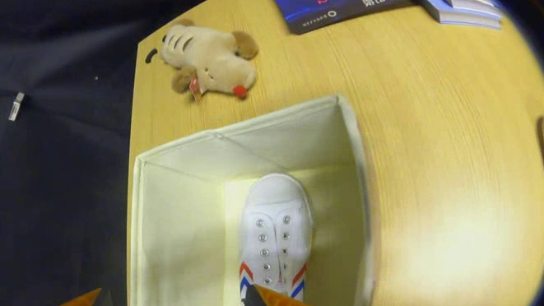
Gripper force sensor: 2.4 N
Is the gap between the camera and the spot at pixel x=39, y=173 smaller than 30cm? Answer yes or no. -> no
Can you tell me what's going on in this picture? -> A white sneaker with red and blue stripes sits in an open cream-coloured box on a wooden table, with a plush toy animal and some books nearby.
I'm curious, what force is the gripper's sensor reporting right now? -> The gripper's force sensor is reading 2.4 N.
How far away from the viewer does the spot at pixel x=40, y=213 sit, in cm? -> 58.9cm
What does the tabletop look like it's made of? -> Light-coloured wood
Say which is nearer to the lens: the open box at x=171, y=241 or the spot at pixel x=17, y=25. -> the open box at x=171, y=241
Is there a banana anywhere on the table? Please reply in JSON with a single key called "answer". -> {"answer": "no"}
